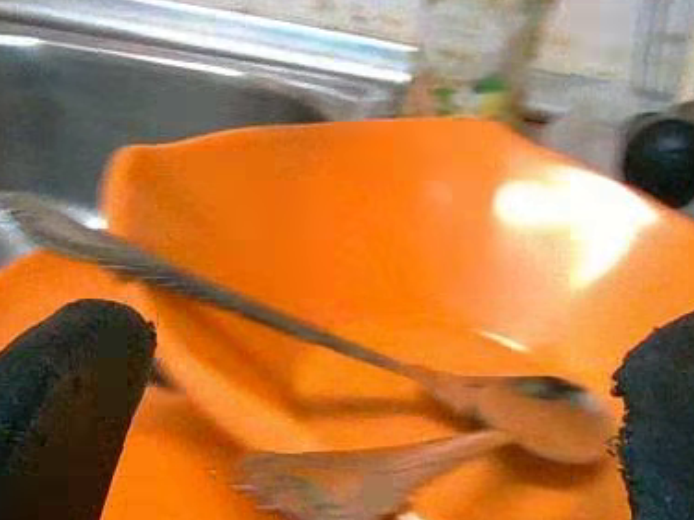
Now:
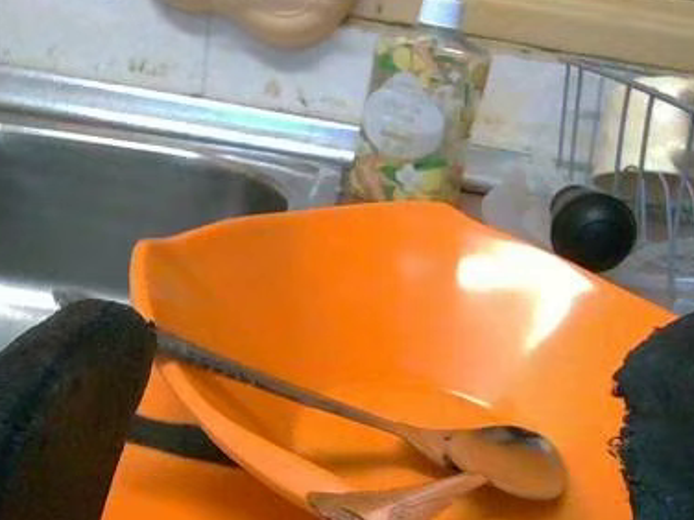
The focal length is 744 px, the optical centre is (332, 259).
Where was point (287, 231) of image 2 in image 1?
[300, 144]
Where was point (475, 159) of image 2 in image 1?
[543, 85]
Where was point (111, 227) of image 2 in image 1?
hidden
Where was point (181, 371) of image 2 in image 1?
[142, 292]
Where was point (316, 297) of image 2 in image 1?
[336, 221]
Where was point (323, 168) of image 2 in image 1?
[374, 91]
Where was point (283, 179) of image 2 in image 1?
[327, 101]
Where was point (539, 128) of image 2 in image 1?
[618, 51]
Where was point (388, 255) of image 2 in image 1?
[423, 176]
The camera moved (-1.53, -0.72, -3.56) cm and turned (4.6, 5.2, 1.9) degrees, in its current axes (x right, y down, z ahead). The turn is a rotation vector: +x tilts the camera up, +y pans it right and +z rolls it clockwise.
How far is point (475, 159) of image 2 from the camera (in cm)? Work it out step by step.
Same point in image 1: (543, 85)
Lens distortion: small
With the camera's turn undone = (543, 85) rotated by (-4.6, -5.2, -1.9) degrees = (464, 144)
Disparity in y = 144 - 159 = -15 px
Pixels from centre = 144 - 259 = -115 px
Depth = (focal length * move down - pixels from centre * move ahead) / disparity = (744 * (-0.72) - (-115) * (-3.56)) / (-15) = (-535.68 - 409.4) / (-15) = -945.08 / (-15) = 63.0 cm
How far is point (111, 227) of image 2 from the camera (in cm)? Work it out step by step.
Same point in image 1: hidden, so can't triangulate
Depth: about 59.6 cm
